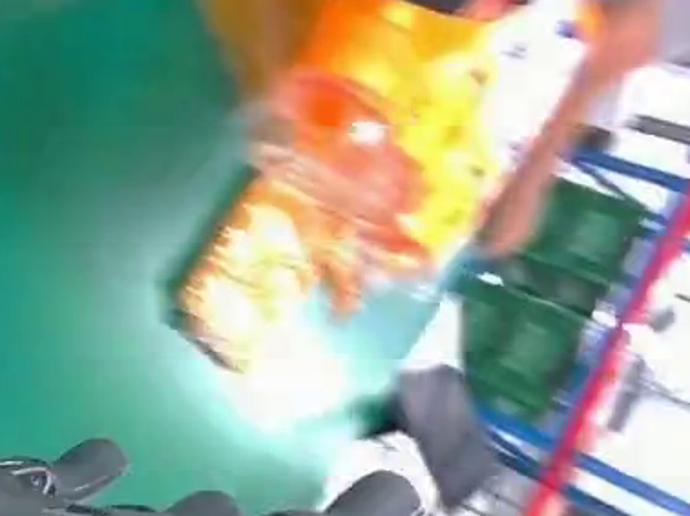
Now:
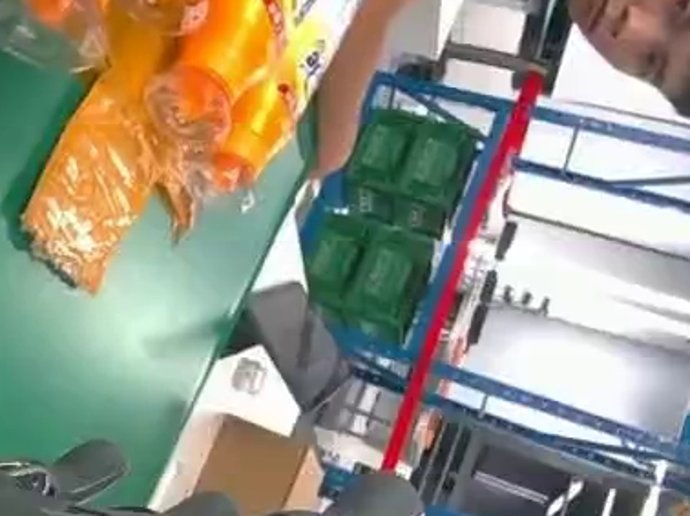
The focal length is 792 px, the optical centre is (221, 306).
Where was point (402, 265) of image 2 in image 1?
[550, 342]
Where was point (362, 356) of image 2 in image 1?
[496, 434]
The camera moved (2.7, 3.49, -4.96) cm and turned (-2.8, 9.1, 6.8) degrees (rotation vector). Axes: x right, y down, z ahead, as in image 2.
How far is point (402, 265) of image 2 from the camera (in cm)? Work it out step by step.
Same point in image 1: (550, 342)
Lens distortion: small
Without the rotation = (550, 342) rotated by (2.8, -9.1, -6.8) degrees = (410, 272)
Disparity in x = 410 - 402 = 8 px, too small to triangulate
Depth ~ 304.5 cm
